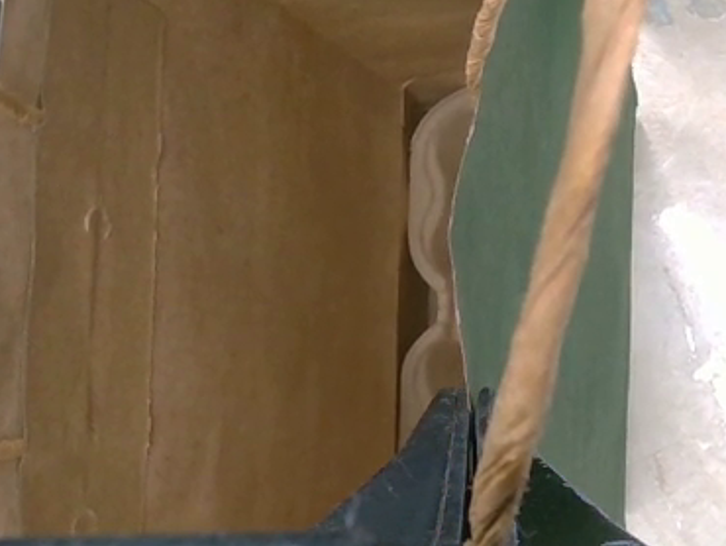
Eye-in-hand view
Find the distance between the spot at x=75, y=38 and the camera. Maybe 19.0 centimetres.
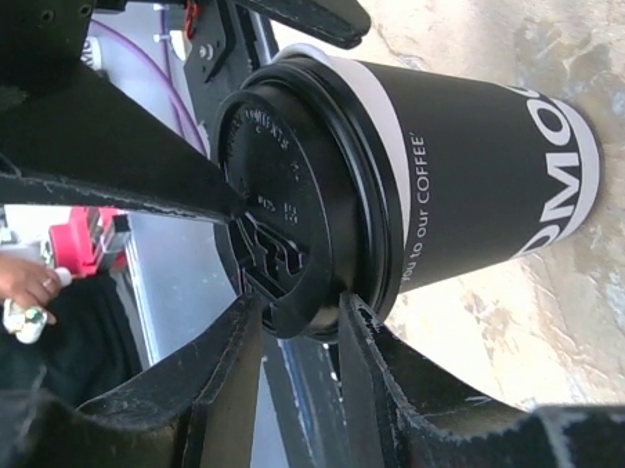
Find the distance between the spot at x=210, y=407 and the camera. Maybe 7.2 centimetres.
